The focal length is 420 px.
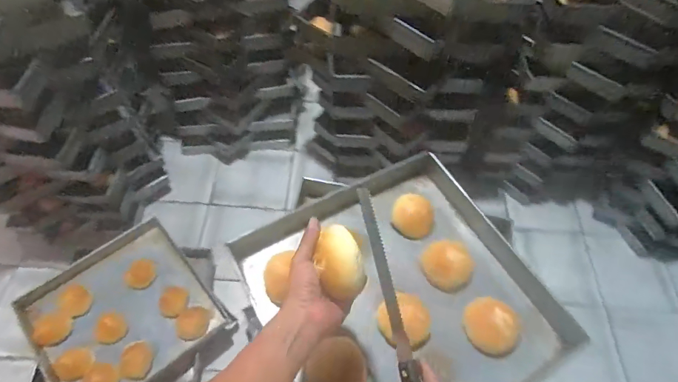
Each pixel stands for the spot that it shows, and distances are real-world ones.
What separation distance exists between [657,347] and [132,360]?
197.9 centimetres

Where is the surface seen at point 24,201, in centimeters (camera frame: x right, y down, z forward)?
(-100.9, 3.4, 135.7)

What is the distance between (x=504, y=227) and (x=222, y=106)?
3.999 feet

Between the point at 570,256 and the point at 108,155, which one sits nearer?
the point at 108,155

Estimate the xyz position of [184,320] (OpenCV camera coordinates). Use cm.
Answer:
(-48.2, 40.3, 132.3)

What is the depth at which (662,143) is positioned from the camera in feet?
4.848

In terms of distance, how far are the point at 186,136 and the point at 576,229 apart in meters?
1.667

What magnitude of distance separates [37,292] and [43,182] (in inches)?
13.77

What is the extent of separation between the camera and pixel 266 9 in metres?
1.481

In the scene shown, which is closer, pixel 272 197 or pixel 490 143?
pixel 490 143

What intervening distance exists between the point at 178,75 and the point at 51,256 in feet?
2.572

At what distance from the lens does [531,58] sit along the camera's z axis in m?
1.356

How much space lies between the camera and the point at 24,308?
1.307 meters

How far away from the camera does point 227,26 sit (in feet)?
4.856

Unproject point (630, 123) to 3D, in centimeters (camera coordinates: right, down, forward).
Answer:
(102.1, -23.7, 148.2)

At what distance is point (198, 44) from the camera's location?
152.5cm

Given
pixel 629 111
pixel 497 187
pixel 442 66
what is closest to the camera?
pixel 442 66

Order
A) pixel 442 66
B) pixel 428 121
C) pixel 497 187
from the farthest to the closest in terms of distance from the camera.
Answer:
1. pixel 497 187
2. pixel 428 121
3. pixel 442 66

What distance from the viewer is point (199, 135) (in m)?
1.752

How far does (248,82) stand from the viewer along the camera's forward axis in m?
1.663

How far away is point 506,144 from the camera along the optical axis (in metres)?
1.650

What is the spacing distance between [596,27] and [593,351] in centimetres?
110.3
